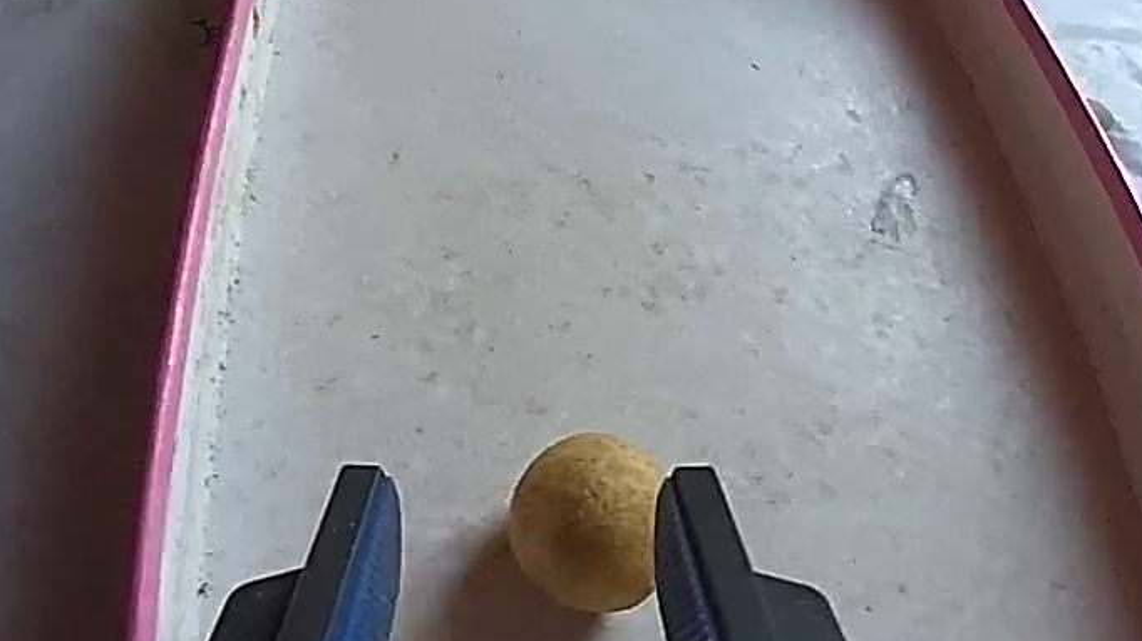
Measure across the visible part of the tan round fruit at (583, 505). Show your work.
Real size ≈ 2.6 cm
Opposite edges: (574, 609), (591, 431)
Apparent size = √((591 − 574)² + (609 − 431)²) = 179 px
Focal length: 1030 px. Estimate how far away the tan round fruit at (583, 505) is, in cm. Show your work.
Depth = focal length × real size / apparent size = 1030 × 2.6 / 179 = 15.0 cm
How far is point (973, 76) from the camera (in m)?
0.26
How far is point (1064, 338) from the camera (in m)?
0.21
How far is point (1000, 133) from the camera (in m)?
0.25
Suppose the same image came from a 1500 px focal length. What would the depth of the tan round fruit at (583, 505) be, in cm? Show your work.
Depth = focal length × real size / apparent size = 1500 × 2.6 / 179 = 21.8 cm
